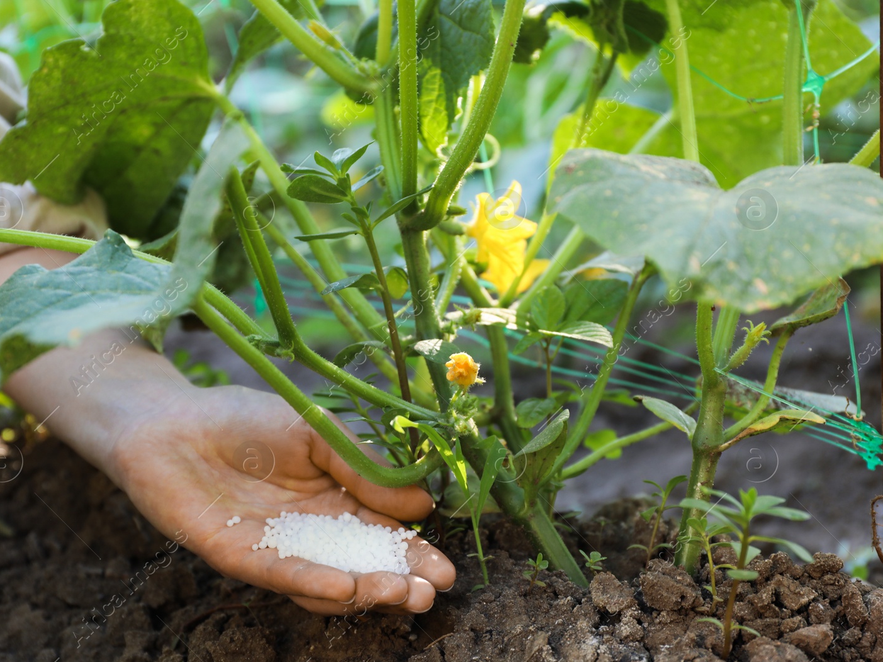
Give me the depth of point column 326, row 475. Use cm. Just the number.
55.7
I need the actual distance from the green leaf at column 65, row 313 to the small green seedling at column 742, row 544, not the on-screen one. Use cm. Just the number.
27.7
How far does the pile of fertilizer pellets at column 338, row 542 sit from the hairy green stem at column 704, row 438 in cm? Just the number.
18.3
Let me know the depth of the green leaf at column 65, row 313. Use cm. Just the number.
38.9
Compare the depth of the small green seedling at column 742, row 544 and the hairy green stem at column 704, row 438. Which is farther?
hairy green stem
So how far away from us is the pile of fertilizer pellets in this picture in cm? Just the number.
51.5
How far into the scene is point column 203, row 489, counting from the camera in cm? Just the number.
53.2
Now find how far point column 203, row 489 is from point column 430, row 314. Use cm. Just the number.
14.7
